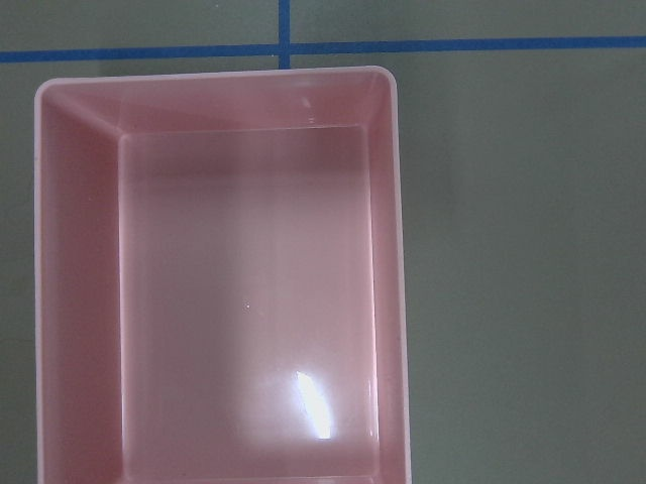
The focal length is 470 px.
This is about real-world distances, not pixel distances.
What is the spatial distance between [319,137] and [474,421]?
282 mm

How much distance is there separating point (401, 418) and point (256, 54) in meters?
0.325

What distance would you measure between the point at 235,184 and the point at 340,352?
6.84 inches

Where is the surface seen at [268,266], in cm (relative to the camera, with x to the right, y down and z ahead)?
(-4.8, 2.3, 40.8)

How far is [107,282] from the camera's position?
0.393 m

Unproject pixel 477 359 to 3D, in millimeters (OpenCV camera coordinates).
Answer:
(133, 103, 404)

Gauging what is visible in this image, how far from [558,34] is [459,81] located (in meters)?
0.098

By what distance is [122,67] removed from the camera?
42.1 centimetres

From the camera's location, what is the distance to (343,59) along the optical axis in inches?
16.44

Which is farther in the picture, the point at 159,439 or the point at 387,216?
the point at 159,439

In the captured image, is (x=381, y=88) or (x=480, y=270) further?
(x=480, y=270)

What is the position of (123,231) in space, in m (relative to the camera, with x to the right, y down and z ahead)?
(-0.177, -0.008, 0.413)

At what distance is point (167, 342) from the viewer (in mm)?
408

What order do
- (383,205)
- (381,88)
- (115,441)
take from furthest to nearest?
(115,441) > (383,205) > (381,88)

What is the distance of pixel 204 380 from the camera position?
406mm

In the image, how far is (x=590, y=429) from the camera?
1.313 feet

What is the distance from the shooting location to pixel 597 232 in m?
0.407

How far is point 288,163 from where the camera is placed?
16.21 inches

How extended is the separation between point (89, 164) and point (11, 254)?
0.413 feet

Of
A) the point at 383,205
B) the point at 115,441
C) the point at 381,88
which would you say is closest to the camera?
the point at 381,88

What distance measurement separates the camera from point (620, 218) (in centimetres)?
40.7

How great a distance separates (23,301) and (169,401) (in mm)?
158
